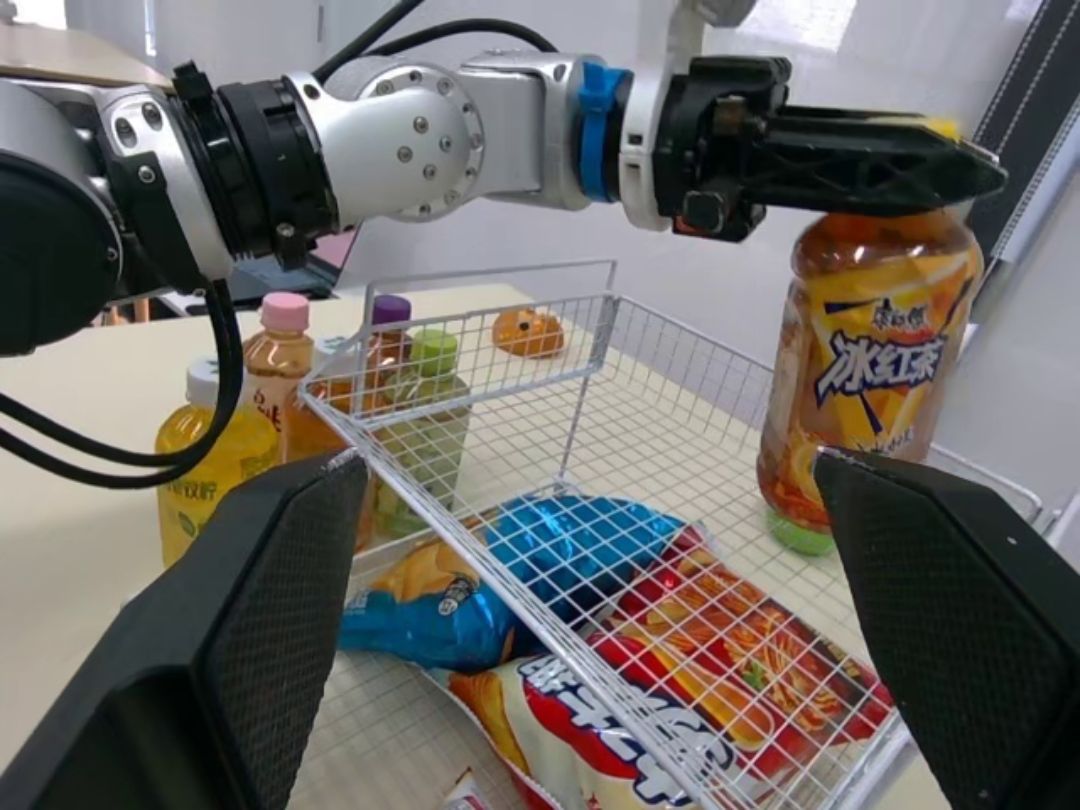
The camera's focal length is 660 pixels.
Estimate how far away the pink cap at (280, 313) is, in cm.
39.1
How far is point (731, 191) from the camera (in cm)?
22.3
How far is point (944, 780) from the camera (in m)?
0.073
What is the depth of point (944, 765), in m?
0.073
